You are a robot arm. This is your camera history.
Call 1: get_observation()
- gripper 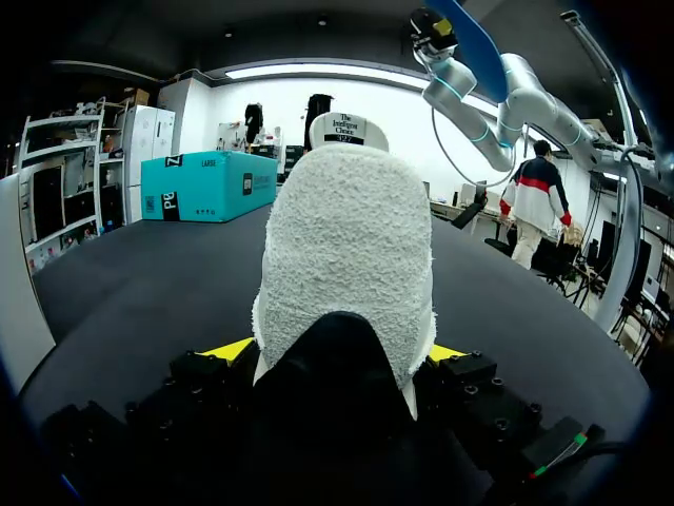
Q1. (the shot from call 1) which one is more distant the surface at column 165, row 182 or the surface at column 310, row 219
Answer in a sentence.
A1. Given the surface at column 165, row 182 and the surface at column 310, row 219, the farther one from the lens is the surface at column 165, row 182.

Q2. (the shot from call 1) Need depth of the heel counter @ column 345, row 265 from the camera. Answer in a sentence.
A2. The depth of the heel counter @ column 345, row 265 is 0.067 m.

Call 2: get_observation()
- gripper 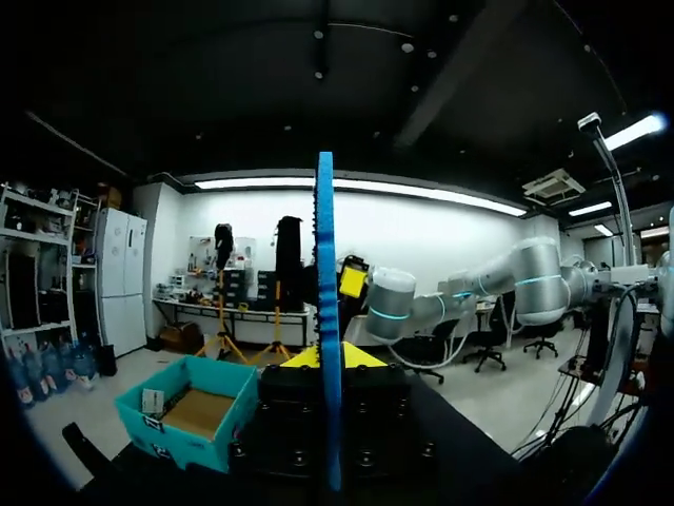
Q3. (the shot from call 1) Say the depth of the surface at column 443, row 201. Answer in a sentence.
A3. Seen from the camera, the surface at column 443, row 201 lies at a depth of 2.897 m.

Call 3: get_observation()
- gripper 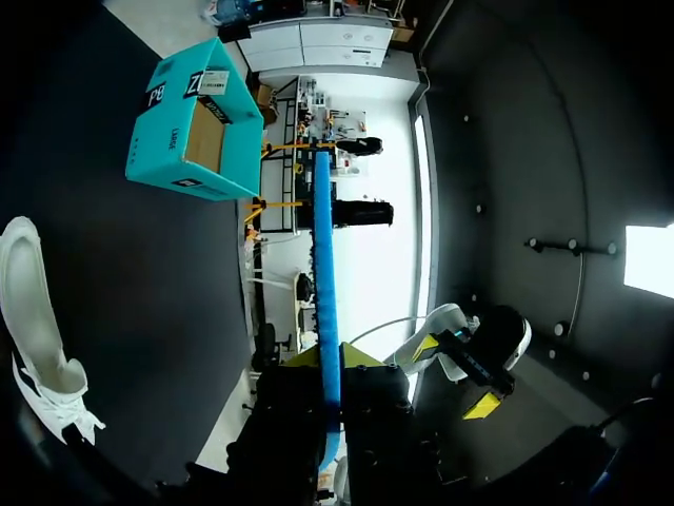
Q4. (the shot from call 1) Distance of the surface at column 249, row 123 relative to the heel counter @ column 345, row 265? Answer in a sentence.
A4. A string stretched from the heel counter @ column 345, row 265 to the surface at column 249, row 123 would measure 2.908 m.

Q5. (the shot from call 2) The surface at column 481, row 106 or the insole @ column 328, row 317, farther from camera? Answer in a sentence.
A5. As for the surface at column 481, row 106 and the insole @ column 328, row 317, the farther away is the surface at column 481, row 106.

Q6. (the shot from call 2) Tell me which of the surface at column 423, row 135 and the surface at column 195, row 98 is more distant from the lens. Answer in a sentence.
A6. Of the pair the surface at column 423, row 135 and the surface at column 195, row 98, the one farther out is the surface at column 423, row 135.

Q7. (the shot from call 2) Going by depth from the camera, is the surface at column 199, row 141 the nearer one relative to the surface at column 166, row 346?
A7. no

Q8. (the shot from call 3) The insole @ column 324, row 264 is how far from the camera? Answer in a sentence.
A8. The range from the camera to the insole @ column 324, row 264 is 0.079 m.

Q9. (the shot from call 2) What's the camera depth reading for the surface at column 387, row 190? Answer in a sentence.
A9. The camera depth at the surface at column 387, row 190 is 3.137 m.

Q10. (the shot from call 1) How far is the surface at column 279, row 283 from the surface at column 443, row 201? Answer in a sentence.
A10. The distance of the surface at column 279, row 283 from the surface at column 443, row 201 is about 3.358 m.

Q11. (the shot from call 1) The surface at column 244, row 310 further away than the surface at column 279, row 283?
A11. yes

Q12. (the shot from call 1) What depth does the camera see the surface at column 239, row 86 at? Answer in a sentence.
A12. Seen from the camera, the surface at column 239, row 86 lies at a depth of 2.669 m.

